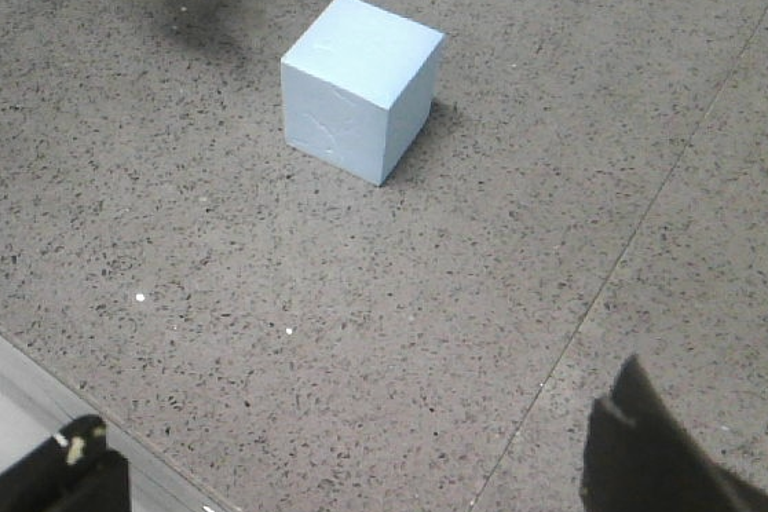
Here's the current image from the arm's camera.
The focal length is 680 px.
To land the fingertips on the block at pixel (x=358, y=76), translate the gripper 0.2 inches to the right, 1.8 inches up and 9.2 inches forward.
